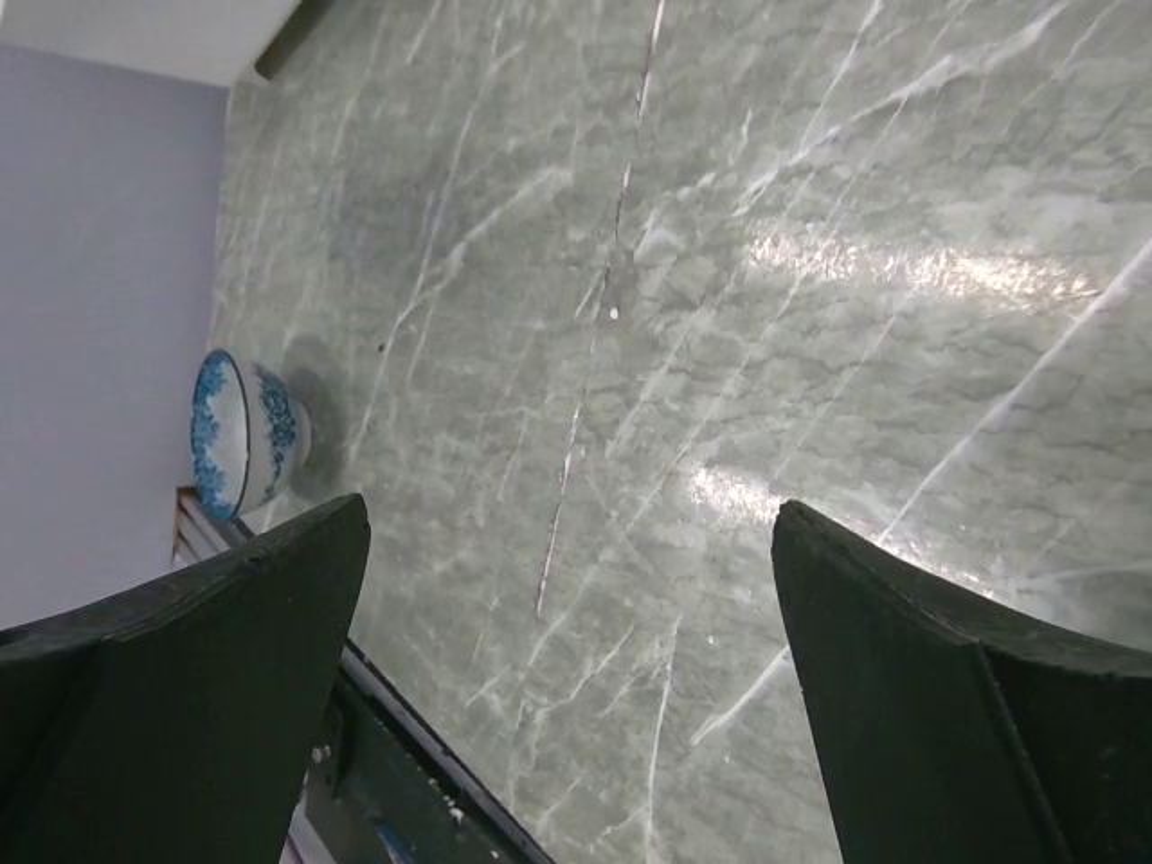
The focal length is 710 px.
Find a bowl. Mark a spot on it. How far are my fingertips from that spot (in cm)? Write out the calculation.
Where the fingertips would meet: at (564, 516), depth ~ 14.9 cm
Bowl: at (249, 427), depth ~ 44.5 cm
Forward = object depth - fingertip depth = 44.5 - 14.9 = 29.6 cm
Right of the fingertips ~ -20.9 cm
Down from the fingertips ~ -1.9 cm
Distance = sqrt(forward**2 + right**2 + down**2) = sqrt(29.6**2 + (-20.9)**2 + (-1.9)**2) = 36.3 cm
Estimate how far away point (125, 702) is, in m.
0.074
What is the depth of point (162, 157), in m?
0.624
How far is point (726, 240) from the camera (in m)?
0.259
